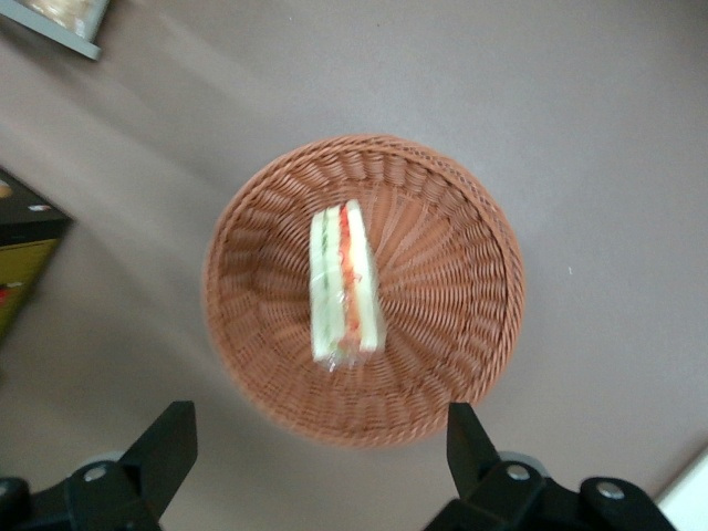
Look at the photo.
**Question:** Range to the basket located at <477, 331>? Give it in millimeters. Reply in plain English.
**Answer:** The camera is separated from the basket located at <477, 331> by 416 millimetres.

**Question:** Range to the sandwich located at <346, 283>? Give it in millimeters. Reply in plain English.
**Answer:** The camera is separated from the sandwich located at <346, 283> by 355 millimetres.

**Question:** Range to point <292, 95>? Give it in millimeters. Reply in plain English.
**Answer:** The camera is separated from point <292, 95> by 407 millimetres.

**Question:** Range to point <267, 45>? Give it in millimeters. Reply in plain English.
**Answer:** The camera is separated from point <267, 45> by 400 millimetres.

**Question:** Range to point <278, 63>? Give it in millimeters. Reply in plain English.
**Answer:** The camera is separated from point <278, 63> by 402 millimetres.

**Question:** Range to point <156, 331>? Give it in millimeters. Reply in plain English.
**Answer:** The camera is separated from point <156, 331> by 456 millimetres.

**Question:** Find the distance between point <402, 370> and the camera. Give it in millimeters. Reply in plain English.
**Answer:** In this image, the depth of point <402, 370> is roughly 437 millimetres.

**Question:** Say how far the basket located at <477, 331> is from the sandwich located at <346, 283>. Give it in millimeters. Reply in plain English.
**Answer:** Measured in 3D, the distance from the basket located at <477, 331> to the sandwich located at <346, 283> is 148 millimetres.

